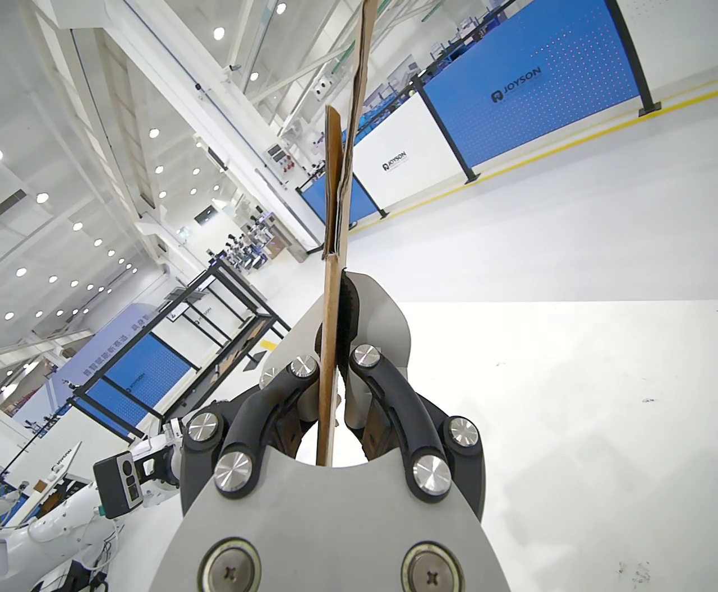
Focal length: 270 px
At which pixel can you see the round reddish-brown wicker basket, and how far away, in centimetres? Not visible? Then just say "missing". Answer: missing
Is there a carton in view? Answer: Yes.
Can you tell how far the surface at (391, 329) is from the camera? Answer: 11 centimeters.
